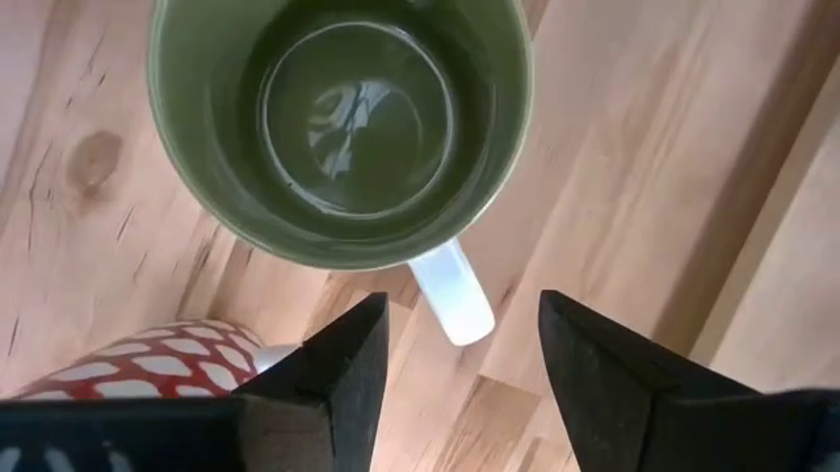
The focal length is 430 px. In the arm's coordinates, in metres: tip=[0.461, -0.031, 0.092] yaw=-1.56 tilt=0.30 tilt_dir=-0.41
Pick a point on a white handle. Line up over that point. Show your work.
White handle: at (452, 300)
Going straight down, the gripper lands at: (457, 295)
Offset right in the image ≈ -0.001 m
Offset up in the image ≈ -0.002 m
Image right, in the arm's axes = (cos(yaw), sin(yaw)) = (cos(-1.56), sin(-1.56)) = (0.011, -1.000)
Image up, in the arm's axes = (-sin(yaw), cos(yaw)) = (1.000, 0.011)
Move = offset right × image right + offset up × image up = -0.001 × (0.011, -1.000) + (-0.002) × (1.000, 0.011) = (-0.002, 0.001) m
New position = tip + move = (0.461, -0.031) + (-0.002, 0.001) = (0.459, -0.030) m
Length of the move = √((-0.002)² + 0.001²) = 0.002 m
Already lined up (within 0.02 m)? 0.002 < 0.02, so yes
